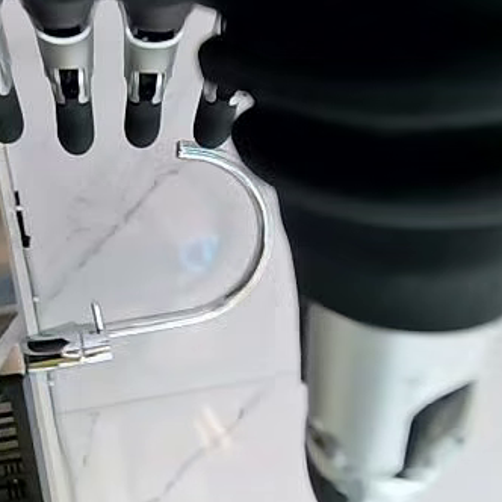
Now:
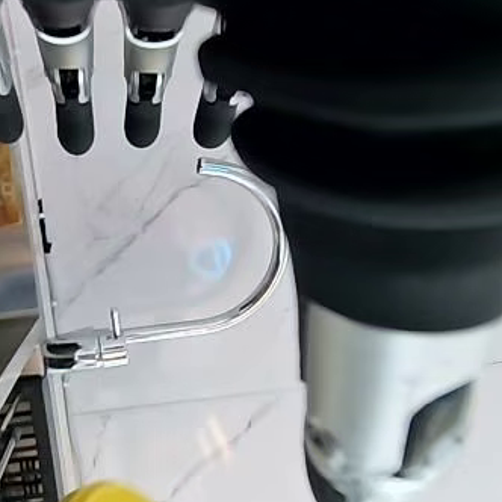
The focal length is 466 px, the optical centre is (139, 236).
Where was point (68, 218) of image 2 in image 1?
[47, 210]
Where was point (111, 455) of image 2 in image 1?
[102, 453]
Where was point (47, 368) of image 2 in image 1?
[29, 366]
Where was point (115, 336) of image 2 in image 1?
[98, 330]
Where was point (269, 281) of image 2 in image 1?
[255, 267]
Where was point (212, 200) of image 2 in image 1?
[196, 188]
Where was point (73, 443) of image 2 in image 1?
[62, 442]
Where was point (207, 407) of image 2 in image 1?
[199, 399]
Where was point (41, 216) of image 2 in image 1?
[18, 209]
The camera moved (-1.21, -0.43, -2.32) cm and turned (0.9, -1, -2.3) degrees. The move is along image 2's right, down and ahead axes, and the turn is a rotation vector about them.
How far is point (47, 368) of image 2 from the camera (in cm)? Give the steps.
Match in image 1: (29, 366)
Lens distortion: small
With the camera's turn undone = (29, 366) rotated by (-0.9, 1, 2.3) degrees = (32, 369)
Parallax in x = 32 − 47 = -15 px
Pixels from centre = 32 − 139 = -107 px
Depth = (focal length × move right − pixels from centre × move ahead) / parallax = (466 × (-1.21) − (-107) × (-2.32)) / (-15) = (-563.86 − 248.24) / (-15) = -812.1 / (-15) = 54.1 cm
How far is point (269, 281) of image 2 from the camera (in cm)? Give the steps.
Match in image 1: (255, 267)
Lens distortion: small
With the camera's turn undone = (255, 267) rotated by (-0.9, 1, 2.3) degrees = (262, 279)
Parallax in x = 262 − 269 = -7 px, too small to triangulate
Depth by eye ≈ 60.1 cm
